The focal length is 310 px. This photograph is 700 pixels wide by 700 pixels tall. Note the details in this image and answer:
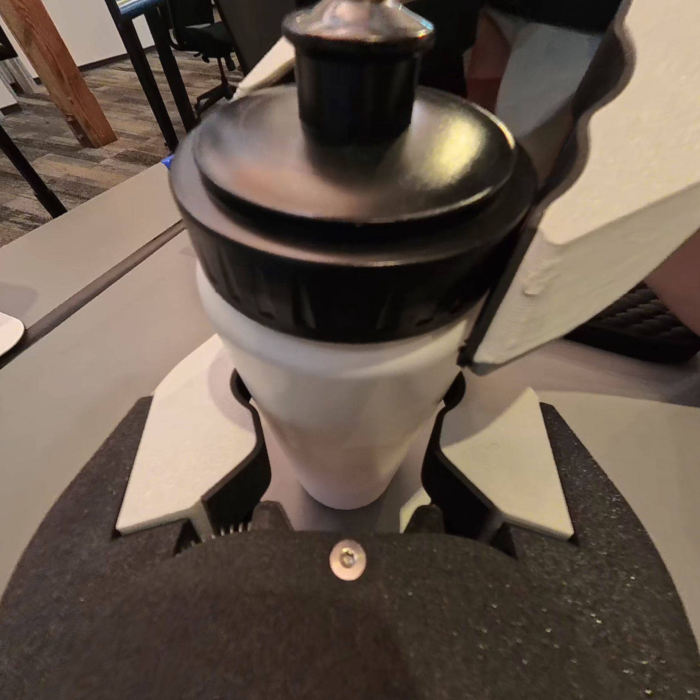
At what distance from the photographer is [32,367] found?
269 millimetres

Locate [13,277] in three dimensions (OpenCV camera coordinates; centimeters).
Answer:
(-37.3, -8.2, 34.0)

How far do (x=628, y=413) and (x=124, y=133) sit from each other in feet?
11.454

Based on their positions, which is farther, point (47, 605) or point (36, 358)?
point (36, 358)

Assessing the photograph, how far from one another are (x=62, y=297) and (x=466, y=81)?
1.337ft

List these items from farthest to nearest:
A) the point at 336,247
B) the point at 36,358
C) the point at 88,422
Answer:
the point at 36,358 > the point at 88,422 > the point at 336,247

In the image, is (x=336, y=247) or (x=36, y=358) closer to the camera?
(x=336, y=247)

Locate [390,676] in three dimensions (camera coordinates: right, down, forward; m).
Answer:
(0.005, 0.041, 0.039)

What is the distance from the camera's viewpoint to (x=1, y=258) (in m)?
0.359

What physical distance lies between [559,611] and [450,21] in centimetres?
12.7

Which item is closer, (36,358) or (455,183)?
(455,183)

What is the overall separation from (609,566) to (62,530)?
98mm

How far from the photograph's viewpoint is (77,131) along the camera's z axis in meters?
2.181

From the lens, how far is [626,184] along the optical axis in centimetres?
4.2

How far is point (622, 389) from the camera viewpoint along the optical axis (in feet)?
0.856

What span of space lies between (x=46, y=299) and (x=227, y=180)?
1.348 feet

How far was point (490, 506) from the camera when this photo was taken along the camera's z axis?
0.062 m

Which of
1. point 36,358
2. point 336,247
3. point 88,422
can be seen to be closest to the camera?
point 336,247

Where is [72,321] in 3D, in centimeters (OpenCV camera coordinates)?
(-27.2, -2.9, 30.1)

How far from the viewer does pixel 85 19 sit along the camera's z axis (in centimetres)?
330.8

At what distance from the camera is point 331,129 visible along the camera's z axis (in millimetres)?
45

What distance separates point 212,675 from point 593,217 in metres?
0.078

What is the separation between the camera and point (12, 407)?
0.811ft
